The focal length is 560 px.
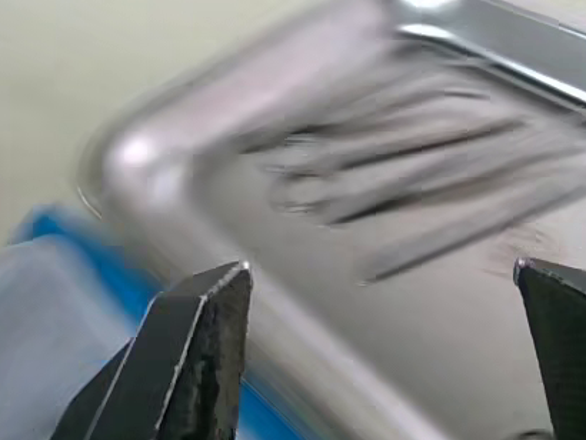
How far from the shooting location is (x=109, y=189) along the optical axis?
0.777 feet

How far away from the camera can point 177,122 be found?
256mm

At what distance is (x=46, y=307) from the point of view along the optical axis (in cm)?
19.1

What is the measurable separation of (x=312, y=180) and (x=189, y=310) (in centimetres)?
17.0

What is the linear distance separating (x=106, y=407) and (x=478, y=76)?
0.833 feet

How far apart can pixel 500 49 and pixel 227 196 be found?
0.154 metres

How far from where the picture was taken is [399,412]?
164 mm

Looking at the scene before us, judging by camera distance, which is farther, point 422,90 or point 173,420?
point 422,90

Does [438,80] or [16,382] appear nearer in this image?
[16,382]

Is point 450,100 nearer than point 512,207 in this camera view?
No

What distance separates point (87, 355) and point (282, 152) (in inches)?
4.81

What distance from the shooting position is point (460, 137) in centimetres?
25.1

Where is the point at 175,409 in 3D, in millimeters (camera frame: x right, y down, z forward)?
(-13, 22, 63)

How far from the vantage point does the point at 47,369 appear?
0.178 metres

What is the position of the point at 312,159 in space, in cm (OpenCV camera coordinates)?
(0.9, -2.7, 25.0)

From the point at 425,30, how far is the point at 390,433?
0.691 ft

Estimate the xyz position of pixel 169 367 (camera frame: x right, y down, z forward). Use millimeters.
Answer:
(-14, 17, 66)

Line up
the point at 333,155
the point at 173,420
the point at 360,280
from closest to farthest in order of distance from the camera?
the point at 173,420
the point at 360,280
the point at 333,155

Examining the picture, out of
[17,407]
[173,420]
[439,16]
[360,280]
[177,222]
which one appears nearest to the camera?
[173,420]

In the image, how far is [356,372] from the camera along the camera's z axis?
6.89 inches

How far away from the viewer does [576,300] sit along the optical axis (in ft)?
0.249

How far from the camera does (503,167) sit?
0.769 ft

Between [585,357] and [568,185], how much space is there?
170 millimetres
